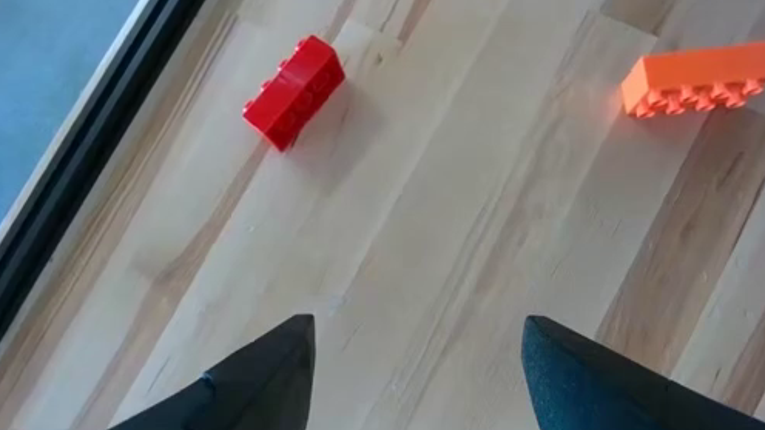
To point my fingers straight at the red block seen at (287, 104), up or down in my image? up
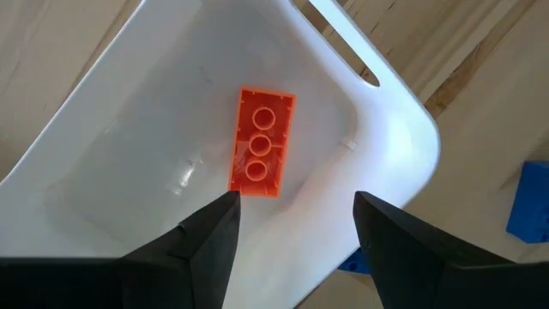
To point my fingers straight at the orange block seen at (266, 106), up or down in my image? up
